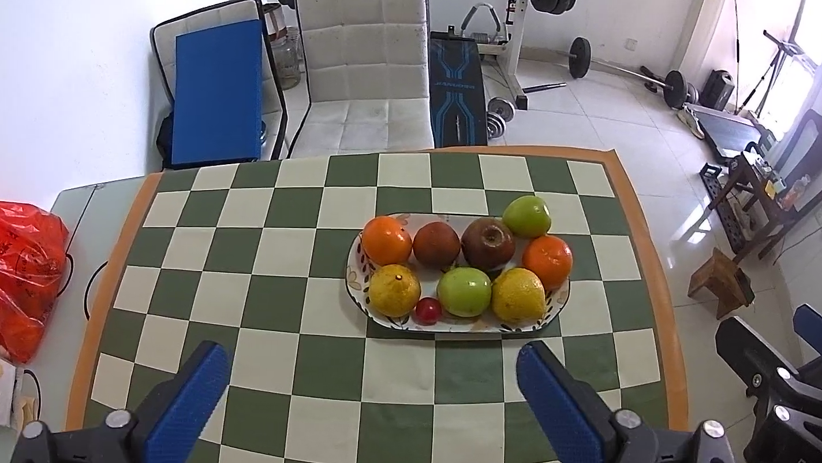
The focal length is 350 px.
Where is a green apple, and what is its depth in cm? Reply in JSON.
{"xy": [465, 289], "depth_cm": 36.3}
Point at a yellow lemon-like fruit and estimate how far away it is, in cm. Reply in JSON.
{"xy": [395, 289], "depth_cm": 36.2}
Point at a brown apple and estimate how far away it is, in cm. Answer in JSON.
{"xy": [488, 242], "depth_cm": 38.4}
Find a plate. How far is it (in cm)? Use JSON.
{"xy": [359, 268], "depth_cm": 42.5}
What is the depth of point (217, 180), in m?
0.55
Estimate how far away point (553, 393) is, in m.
0.08
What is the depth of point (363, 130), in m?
1.04
